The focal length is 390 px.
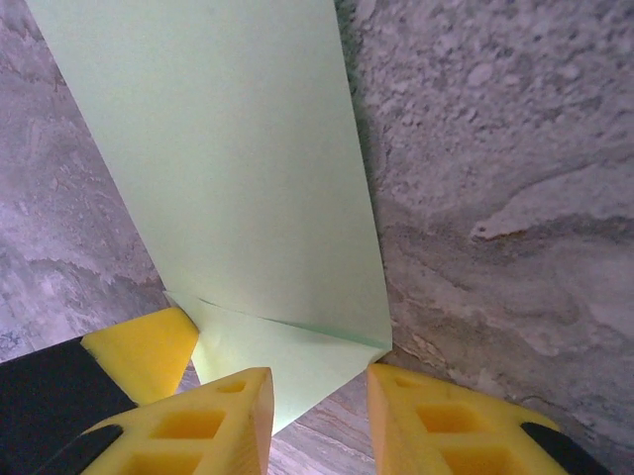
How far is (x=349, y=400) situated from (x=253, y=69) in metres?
0.085

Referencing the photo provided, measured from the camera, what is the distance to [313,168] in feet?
0.259

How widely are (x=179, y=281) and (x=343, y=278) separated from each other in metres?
0.077

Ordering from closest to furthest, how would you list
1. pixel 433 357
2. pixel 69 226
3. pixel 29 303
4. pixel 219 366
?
1. pixel 433 357
2. pixel 219 366
3. pixel 69 226
4. pixel 29 303

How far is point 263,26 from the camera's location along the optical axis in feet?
0.238

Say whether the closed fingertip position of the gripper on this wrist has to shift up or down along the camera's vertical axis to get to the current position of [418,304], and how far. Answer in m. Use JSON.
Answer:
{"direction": "up", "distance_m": 0.022}

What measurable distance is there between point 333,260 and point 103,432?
0.052m

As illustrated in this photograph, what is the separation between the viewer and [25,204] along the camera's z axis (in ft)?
0.788

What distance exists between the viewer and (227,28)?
78 millimetres

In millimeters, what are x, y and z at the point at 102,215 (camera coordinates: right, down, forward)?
(-92, -10, 164)

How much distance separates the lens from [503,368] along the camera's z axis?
0.070 meters

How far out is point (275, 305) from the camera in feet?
0.349

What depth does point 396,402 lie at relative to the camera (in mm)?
71

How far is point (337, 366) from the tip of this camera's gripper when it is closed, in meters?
0.008

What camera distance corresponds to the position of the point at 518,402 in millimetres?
70

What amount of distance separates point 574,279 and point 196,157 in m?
0.088

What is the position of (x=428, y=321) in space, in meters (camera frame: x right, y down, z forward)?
(0.022, 0.016, 0.076)

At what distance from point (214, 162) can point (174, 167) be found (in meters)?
0.019

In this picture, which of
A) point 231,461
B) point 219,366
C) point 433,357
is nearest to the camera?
point 231,461

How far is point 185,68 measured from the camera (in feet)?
0.299

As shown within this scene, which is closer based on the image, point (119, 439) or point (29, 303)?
point (119, 439)

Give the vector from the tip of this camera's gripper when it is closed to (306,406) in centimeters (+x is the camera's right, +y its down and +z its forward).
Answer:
(-0.5, 1.6, 2.3)

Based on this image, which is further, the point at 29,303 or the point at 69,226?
the point at 29,303

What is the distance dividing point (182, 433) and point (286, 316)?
0.134 feet

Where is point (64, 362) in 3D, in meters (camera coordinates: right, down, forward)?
(-0.072, 0.035, 0.109)

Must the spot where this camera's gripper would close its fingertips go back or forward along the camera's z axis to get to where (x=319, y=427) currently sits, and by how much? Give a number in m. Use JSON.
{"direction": "forward", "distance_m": 0.027}

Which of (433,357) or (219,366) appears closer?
(433,357)
